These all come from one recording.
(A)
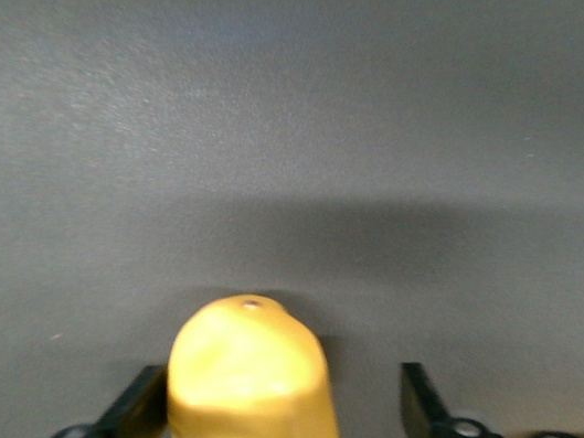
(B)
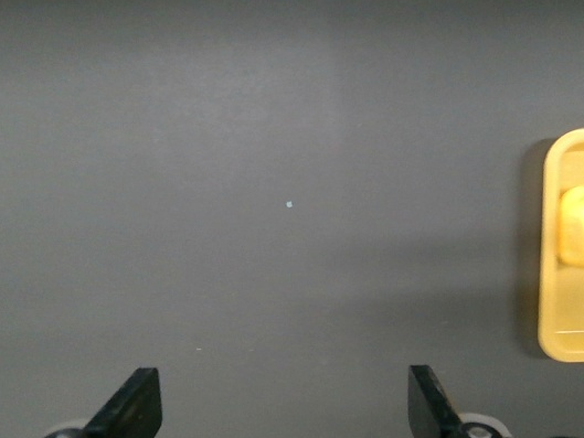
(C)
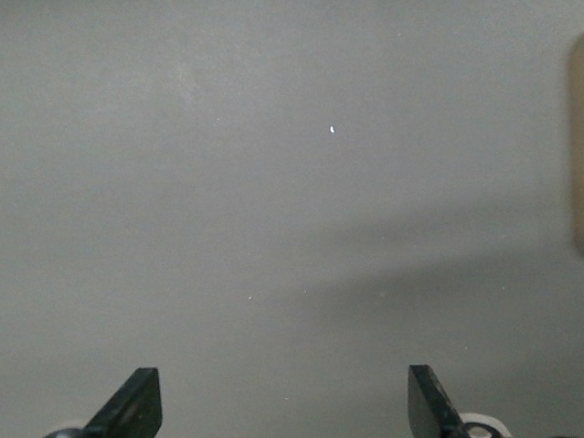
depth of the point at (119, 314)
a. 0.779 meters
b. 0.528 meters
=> b. 0.528 meters
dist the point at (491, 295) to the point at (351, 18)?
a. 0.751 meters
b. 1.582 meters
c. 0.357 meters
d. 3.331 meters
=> c. 0.357 meters
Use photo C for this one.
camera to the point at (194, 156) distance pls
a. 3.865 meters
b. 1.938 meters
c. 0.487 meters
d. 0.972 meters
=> c. 0.487 meters
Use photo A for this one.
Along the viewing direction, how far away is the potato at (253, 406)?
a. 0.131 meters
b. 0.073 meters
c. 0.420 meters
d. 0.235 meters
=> a. 0.131 meters
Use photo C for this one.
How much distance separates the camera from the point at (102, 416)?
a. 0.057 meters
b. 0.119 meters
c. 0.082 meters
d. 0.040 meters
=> b. 0.119 meters
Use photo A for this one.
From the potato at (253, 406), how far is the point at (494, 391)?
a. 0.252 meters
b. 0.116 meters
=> b. 0.116 meters
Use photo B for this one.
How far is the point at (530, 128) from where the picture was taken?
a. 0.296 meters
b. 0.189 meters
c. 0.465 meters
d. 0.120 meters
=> c. 0.465 meters
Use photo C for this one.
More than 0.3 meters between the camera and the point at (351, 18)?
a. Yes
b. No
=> a. Yes
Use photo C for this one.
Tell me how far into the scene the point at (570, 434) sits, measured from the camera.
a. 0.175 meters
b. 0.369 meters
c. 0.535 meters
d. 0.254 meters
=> c. 0.535 meters
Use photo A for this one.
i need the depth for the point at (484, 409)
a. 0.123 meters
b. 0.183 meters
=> b. 0.183 meters
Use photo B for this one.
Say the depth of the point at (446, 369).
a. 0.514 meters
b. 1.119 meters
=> a. 0.514 meters
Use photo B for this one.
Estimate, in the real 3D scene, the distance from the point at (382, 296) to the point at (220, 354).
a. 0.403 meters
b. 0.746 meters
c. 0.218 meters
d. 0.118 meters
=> c. 0.218 meters
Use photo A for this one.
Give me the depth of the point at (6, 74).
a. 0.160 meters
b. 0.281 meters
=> a. 0.160 meters
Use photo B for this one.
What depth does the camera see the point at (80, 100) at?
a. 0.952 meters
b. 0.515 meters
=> b. 0.515 meters
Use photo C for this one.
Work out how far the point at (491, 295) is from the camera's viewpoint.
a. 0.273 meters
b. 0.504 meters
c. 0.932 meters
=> b. 0.504 meters
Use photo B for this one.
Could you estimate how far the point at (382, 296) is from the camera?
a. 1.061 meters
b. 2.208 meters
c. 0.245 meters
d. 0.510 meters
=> d. 0.510 meters
